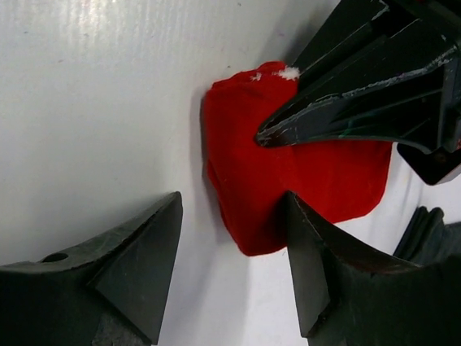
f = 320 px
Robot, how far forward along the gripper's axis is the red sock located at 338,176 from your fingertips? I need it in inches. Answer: 1.6 in.
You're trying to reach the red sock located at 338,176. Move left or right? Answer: Right.
